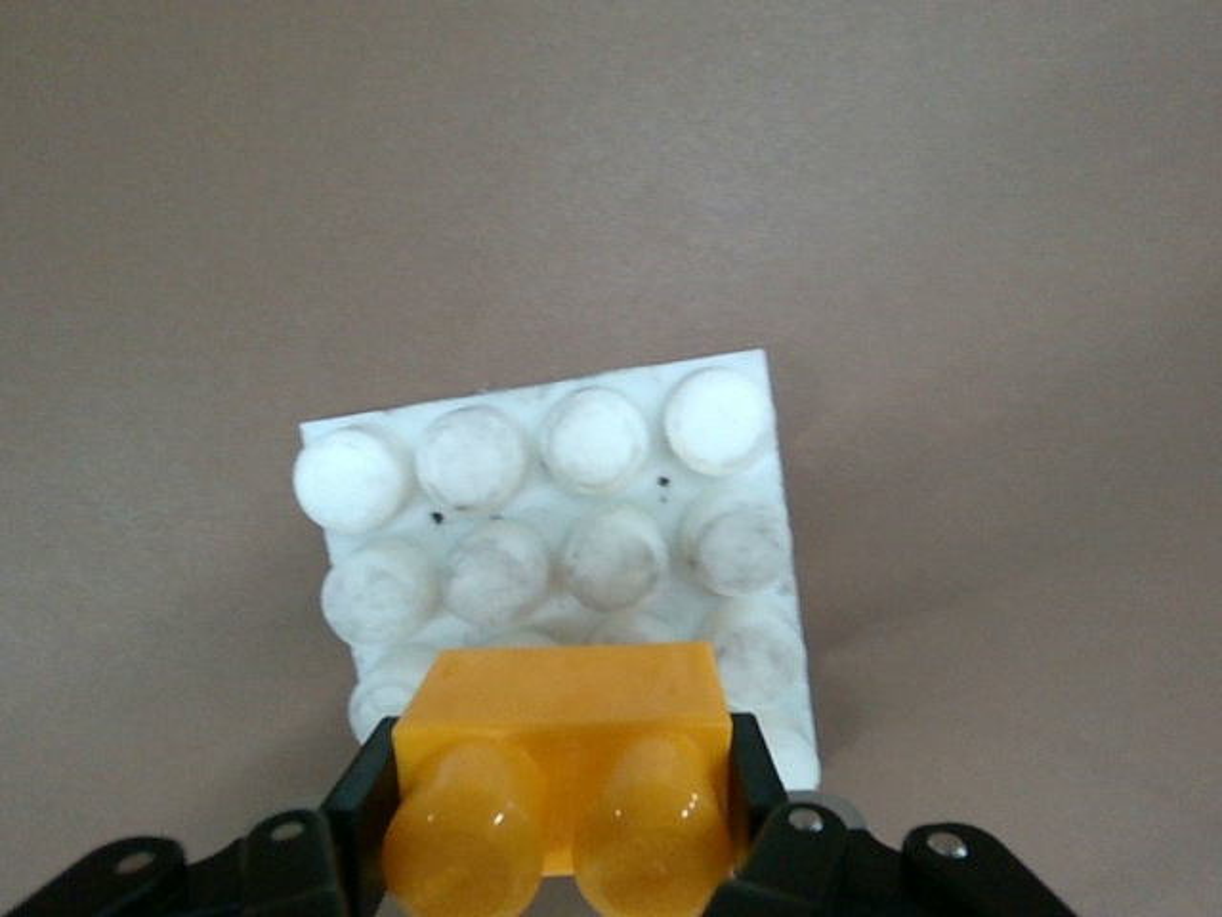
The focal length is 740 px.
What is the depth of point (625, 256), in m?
0.20
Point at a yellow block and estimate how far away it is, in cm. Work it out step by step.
Pixel: (564, 767)
Edges: (563, 648), (563, 875)
Apparent size = 875 - 648 = 227 px
True size ≈ 4.4 cm
Depth = focal length * true size / apparent size = 740 * 4.4 / 227 = 14.3 cm
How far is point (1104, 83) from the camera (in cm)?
18.8
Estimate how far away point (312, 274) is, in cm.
19.7
